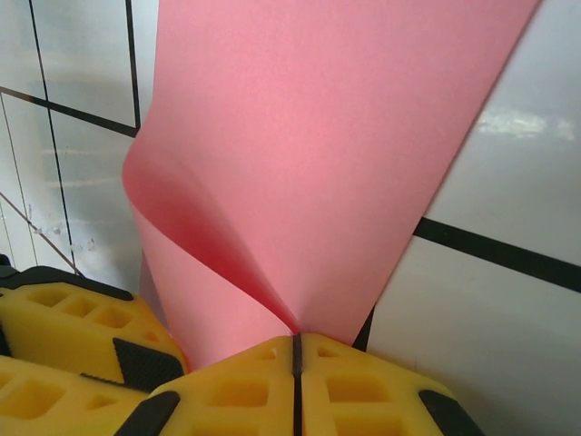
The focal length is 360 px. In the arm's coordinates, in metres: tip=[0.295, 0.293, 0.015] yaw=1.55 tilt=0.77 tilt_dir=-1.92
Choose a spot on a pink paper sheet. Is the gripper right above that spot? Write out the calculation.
Pink paper sheet: at (337, 136)
Going straight down, the gripper lands at: (306, 348)
Error right in the image ≈ 0.011 m
Error up in the image ≈ 0.054 m
Image right, in the arm's axes = (cos(yaw), sin(yaw)) = (cos(1.55), sin(1.55)) = (0.021, 1.000)
Image up, in the arm's axes = (-sin(yaw), cos(yaw)) = (-1.000, 0.021)
Move = error right * image right + error up * image up = 0.011 * (0.021, 1.000) + 0.054 * (-1.000, 0.021) = (-0.054, 0.012) m
Target = tip + move = (0.295, 0.293) + (-0.054, 0.012) = (0.241, 0.305) m
Distance to move = sqrt((-0.054)^2 + 0.012^2) = 0.055 m
Lined up (within 0.02 m)? 0.055 >= 0.02, so no
